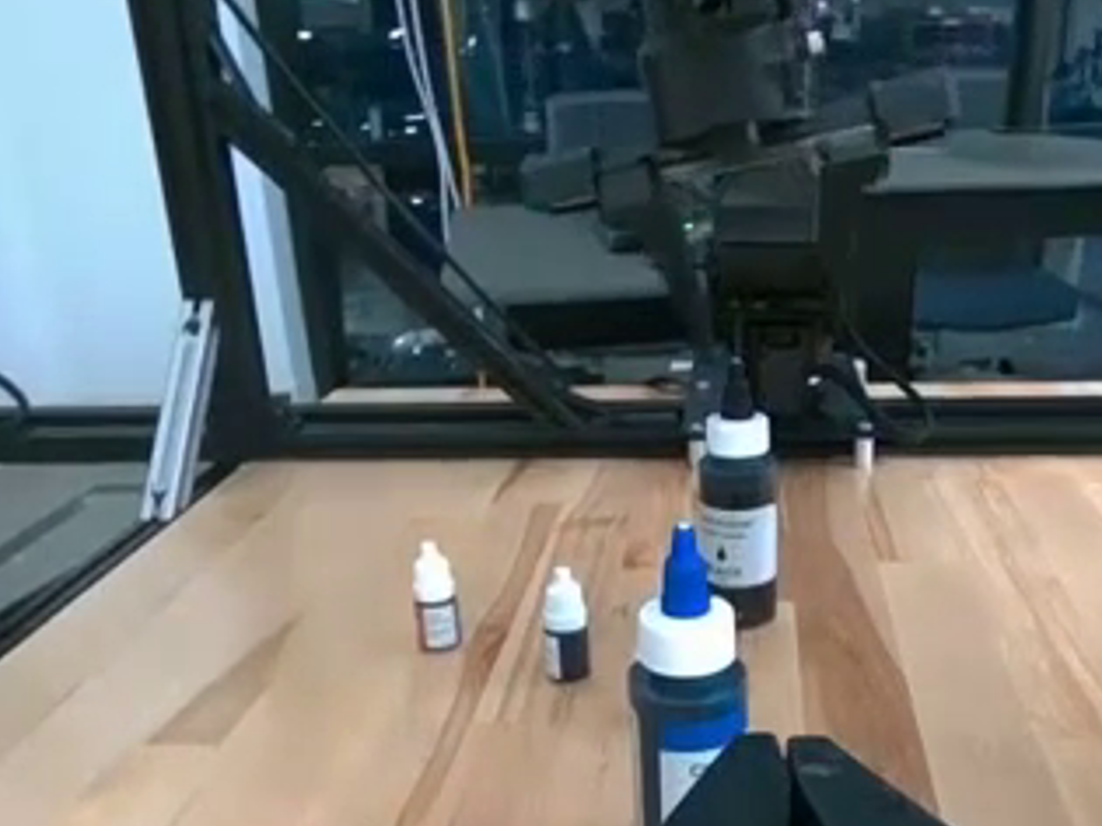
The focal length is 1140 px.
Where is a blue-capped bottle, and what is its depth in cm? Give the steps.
Position in the image: (683, 680)
Edges: (629, 683), (744, 673)
Size in the image = sqrt((744 - 629)**2 + (683 - 673)**2) = 115 px
True size ~ 3.2 cm
Depth = focal length * true size / size in the image = 1140 * 3.2 / 115 = 31.7 cm
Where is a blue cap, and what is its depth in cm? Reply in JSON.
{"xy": [683, 600], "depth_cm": 31.3}
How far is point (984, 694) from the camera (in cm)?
46.3
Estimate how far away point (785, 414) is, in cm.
74.4
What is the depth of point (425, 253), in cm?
74.2
